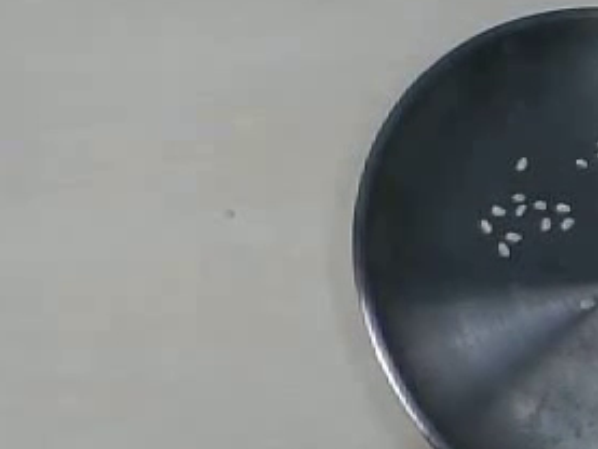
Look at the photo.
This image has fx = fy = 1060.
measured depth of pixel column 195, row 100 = 384mm
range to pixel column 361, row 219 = 365mm
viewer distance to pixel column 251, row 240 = 366mm
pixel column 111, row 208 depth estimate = 361mm
